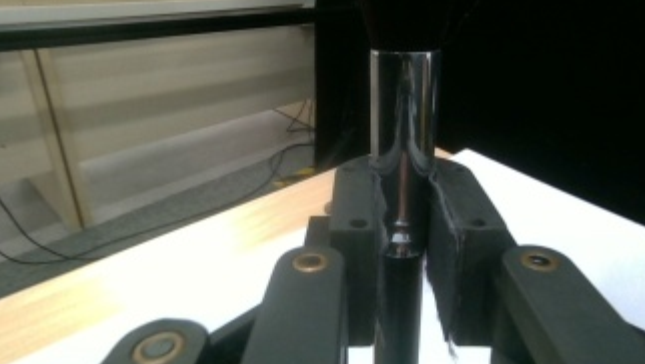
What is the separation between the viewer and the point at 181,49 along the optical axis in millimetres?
1457

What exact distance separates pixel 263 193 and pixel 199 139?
391mm

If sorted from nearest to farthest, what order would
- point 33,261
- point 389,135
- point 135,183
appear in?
1. point 389,135
2. point 33,261
3. point 135,183

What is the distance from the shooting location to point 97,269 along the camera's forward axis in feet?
1.432

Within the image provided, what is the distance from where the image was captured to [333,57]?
1.413 m

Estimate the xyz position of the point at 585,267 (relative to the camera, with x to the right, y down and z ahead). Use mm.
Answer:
(277, 90, 437)

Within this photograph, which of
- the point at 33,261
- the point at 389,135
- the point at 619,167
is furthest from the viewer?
the point at 33,261

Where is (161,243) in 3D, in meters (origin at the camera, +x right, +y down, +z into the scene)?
(-0.168, 0.064, 0.472)

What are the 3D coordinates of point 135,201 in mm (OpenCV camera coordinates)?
(-671, 67, 1621)

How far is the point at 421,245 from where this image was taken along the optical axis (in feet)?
0.303

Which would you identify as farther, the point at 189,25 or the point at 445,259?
the point at 189,25

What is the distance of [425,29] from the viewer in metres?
0.077

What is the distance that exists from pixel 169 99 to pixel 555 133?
1.206m

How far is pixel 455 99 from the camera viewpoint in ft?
4.274

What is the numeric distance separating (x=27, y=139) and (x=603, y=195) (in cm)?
151.7

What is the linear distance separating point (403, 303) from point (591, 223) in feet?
1.698

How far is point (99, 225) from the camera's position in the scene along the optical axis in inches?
59.72

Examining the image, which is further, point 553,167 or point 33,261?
point 33,261

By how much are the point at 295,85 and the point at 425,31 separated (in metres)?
1.863

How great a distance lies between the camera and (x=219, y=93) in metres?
1.628

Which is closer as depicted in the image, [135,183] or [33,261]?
[33,261]

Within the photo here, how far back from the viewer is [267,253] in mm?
437

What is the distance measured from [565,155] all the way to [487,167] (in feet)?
1.916
